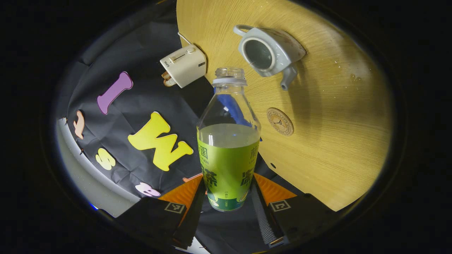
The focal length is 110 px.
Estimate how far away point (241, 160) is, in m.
0.087
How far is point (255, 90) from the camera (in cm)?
27.7
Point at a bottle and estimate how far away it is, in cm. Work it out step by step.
Pixel: (228, 128)
Endpoints: (197, 140), (260, 137)
Apparent size = √((260 - 197)² + (140 - 137)²) = 63 px
Real size ≈ 5.2 cm
Depth = focal length × real size / apparent size = 110 × 5.2 / 63 = 9.1 cm
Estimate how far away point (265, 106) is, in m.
0.295
